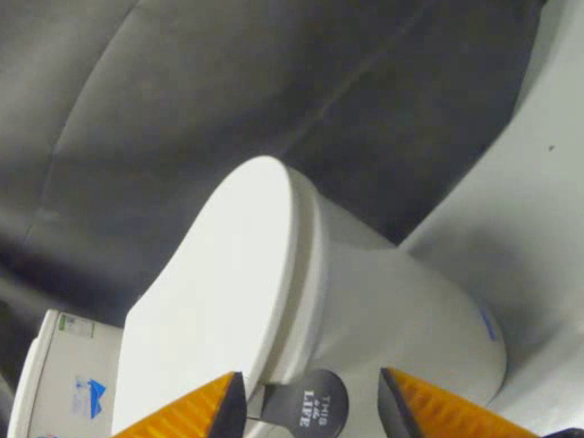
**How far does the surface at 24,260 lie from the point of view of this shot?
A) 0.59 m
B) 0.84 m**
A) 0.59 m

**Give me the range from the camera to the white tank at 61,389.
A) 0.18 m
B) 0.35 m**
B) 0.35 m

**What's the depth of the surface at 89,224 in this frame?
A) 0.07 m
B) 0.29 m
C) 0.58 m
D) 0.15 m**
C) 0.58 m

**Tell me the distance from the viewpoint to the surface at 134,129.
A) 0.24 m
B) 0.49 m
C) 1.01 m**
B) 0.49 m

